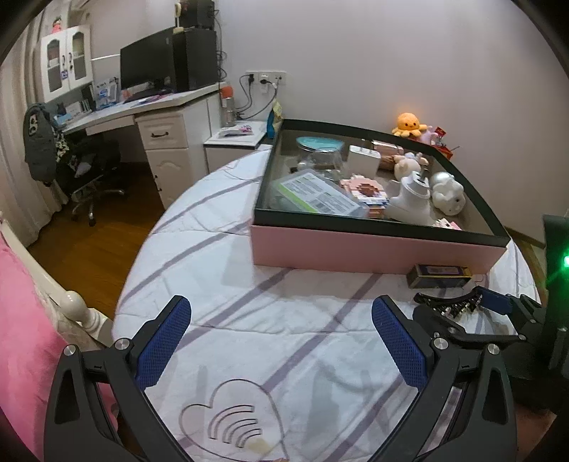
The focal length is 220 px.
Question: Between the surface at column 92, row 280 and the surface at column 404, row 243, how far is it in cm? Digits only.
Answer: 141

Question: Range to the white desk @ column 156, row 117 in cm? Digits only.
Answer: 82

